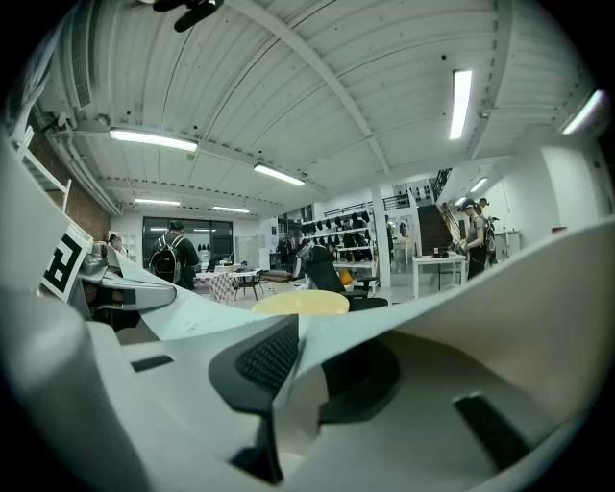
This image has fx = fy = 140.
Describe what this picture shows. A fisheye view past pale gripper parts shows a white-ceilinged workshop with bright tube lights, tables, shelves and a few people standing around.
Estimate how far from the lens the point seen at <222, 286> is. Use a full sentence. Seen from the camera, the point seen at <222, 286> lies at a depth of 1.97 metres.
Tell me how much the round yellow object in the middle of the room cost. I can't tell its price from the photo.
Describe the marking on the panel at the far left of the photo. It has a bold black-and-white blocky pattern, like a square printed marker.
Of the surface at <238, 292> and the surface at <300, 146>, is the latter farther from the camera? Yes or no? No.
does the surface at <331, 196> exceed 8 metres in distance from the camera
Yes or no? No.
